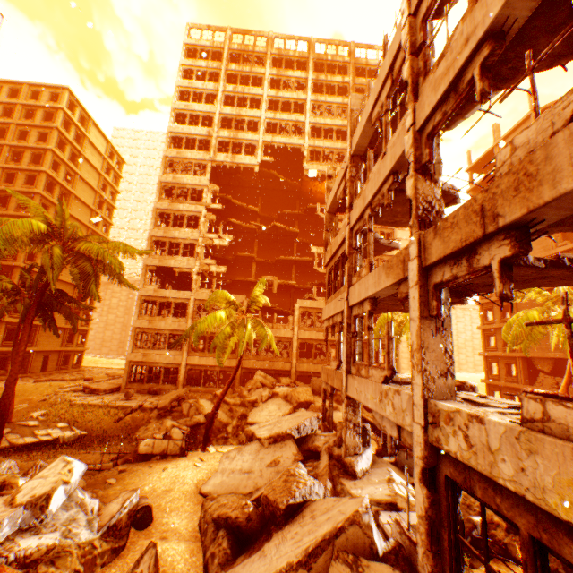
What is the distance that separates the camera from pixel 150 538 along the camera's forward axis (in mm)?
7199

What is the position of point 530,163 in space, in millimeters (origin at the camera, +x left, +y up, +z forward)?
(-2733, 1379, 3209)

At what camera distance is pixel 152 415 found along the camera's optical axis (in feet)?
61.7

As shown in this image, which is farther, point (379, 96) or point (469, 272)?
point (379, 96)

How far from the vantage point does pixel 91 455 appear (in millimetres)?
13008

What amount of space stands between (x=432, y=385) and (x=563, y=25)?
5760 millimetres

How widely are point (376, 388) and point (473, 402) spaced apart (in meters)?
2.11

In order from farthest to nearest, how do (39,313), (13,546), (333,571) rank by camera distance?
(39,313)
(13,546)
(333,571)

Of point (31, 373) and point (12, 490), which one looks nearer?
point (12, 490)

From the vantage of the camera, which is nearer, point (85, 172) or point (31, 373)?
point (31, 373)

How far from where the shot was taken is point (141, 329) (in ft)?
87.2

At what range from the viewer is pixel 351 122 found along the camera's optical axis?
11961 mm

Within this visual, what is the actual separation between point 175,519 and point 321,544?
17.3ft

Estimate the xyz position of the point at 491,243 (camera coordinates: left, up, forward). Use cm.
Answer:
(-274, 57, 381)

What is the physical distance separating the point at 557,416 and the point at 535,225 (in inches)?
82.1

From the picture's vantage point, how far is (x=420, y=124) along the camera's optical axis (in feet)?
19.3

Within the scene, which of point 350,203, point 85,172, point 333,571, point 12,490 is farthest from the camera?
point 85,172

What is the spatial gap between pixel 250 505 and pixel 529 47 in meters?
9.94

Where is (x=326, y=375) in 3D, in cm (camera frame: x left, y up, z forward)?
(-184, -412, 1323)

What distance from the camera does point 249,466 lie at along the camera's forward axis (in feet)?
32.8

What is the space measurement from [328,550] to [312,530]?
52cm

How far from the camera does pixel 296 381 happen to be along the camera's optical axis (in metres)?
24.9

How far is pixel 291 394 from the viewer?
67.2 ft
